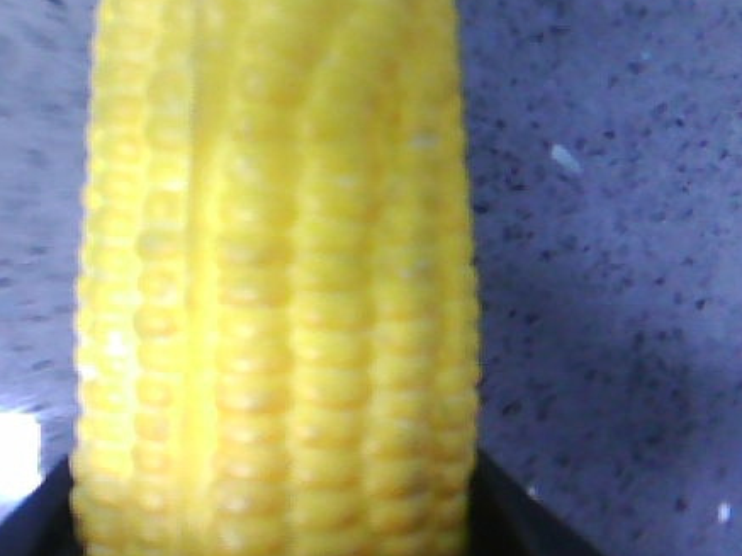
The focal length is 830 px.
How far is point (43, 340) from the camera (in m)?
0.171
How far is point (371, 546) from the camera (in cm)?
8.1
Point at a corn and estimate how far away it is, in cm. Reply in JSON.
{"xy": [279, 283], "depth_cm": 8.0}
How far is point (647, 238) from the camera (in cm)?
17.2
